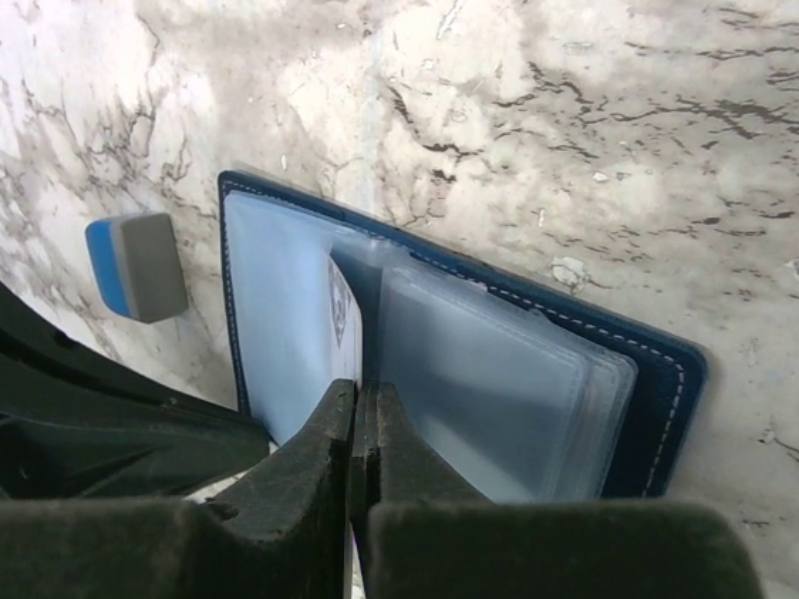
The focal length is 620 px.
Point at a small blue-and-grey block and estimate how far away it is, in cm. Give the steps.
Pixel: (128, 241)
Opposite edges: (124, 216), (150, 321)
Span in the image = √((150 - 124)² + (321 - 216)²) = 108 px
Real span ≈ 4.3 cm
Distance from the camera = focal length · real span / span in the image = 620 · 4.3 / 108 = 24.7 cm
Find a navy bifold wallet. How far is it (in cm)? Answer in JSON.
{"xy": [552, 390], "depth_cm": 13.0}
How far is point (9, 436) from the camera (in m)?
0.195
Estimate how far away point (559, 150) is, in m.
0.125
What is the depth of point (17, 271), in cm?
44.6
